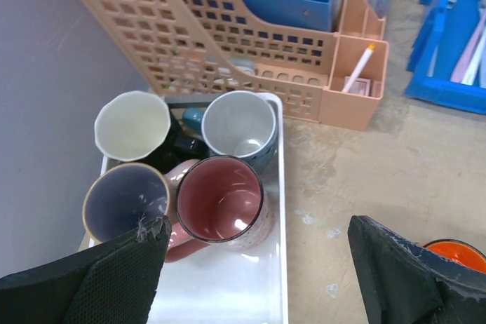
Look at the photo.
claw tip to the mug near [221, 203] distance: 255 mm
